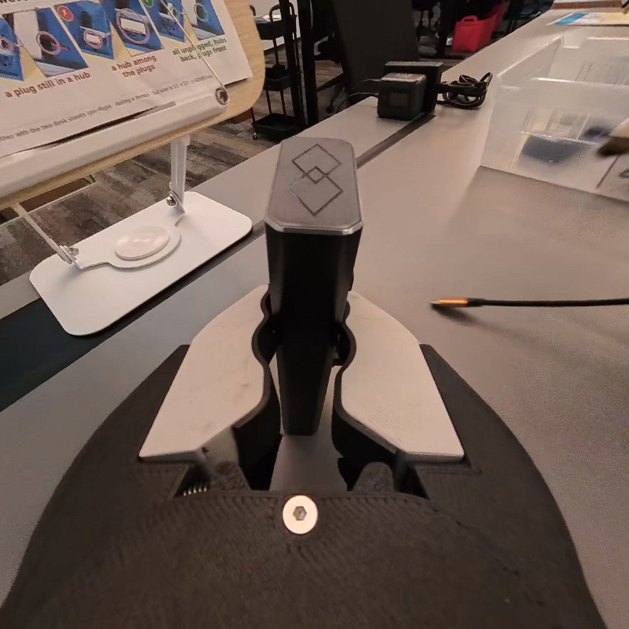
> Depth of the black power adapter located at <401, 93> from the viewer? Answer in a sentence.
It's 51.1 centimeters away.
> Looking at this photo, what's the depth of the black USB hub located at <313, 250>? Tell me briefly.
Close to 7.5 centimeters.
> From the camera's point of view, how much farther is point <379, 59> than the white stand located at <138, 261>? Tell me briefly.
48.8 centimeters.
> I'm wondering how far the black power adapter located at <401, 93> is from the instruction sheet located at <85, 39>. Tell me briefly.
Looks like 49.0 centimeters.
